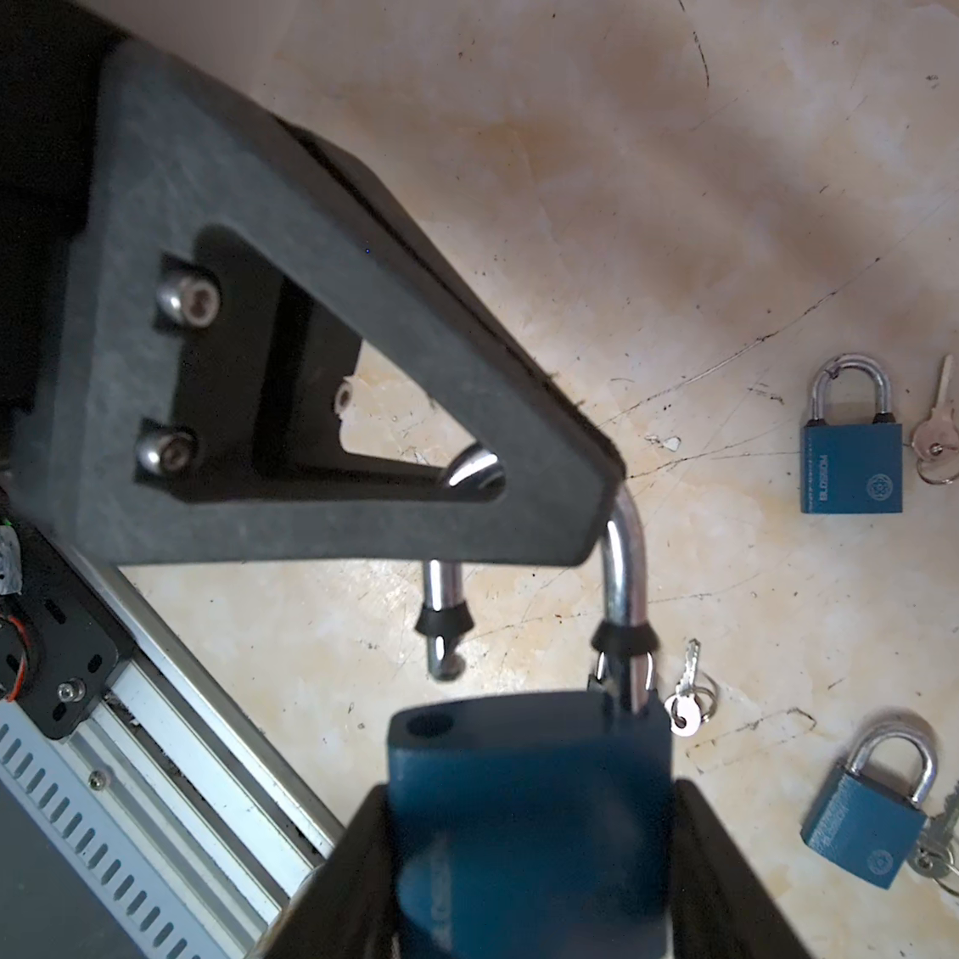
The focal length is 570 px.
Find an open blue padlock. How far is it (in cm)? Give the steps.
Position in the image: (525, 838)
Edge pixels: (389, 753), (670, 732)
Size in the image = √((670 - 389)² + (753 - 732)²) = 282 px
Real size ≈ 4.2 cm
Depth = focal length · real size / size in the image = 570 · 4.2 / 282 = 8.5 cm
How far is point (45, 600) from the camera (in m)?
0.308
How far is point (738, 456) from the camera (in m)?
0.253
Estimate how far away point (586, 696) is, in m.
0.095
